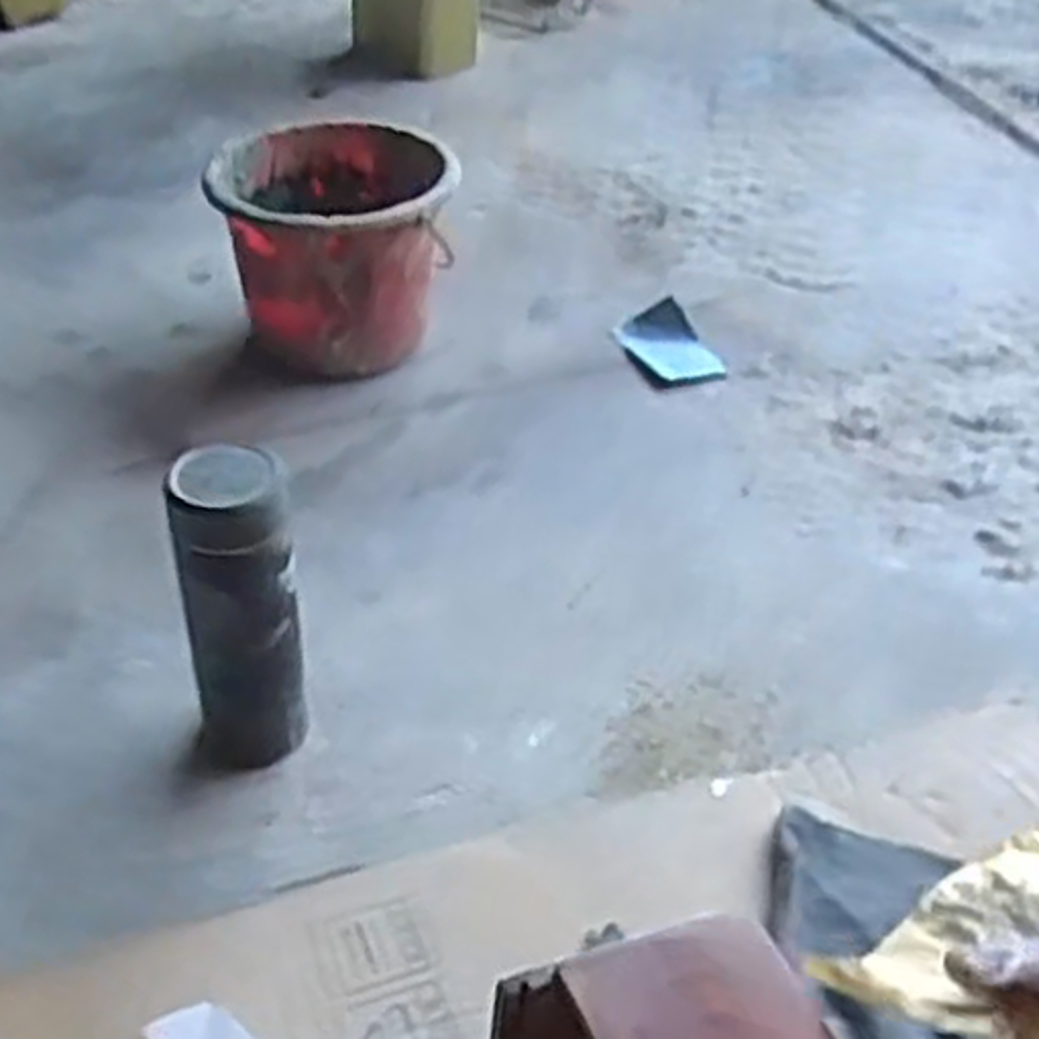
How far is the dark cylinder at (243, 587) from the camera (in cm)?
82.5
